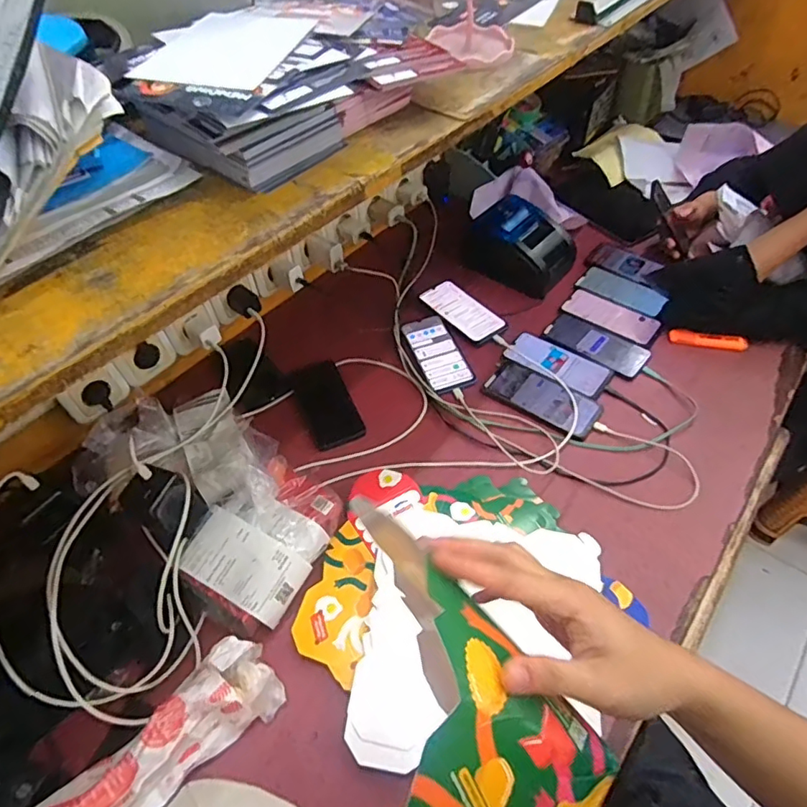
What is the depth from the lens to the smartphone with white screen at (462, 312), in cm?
93.9
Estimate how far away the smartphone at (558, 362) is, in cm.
86.0
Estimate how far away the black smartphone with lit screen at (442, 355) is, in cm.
88.9
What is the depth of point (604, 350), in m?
0.878
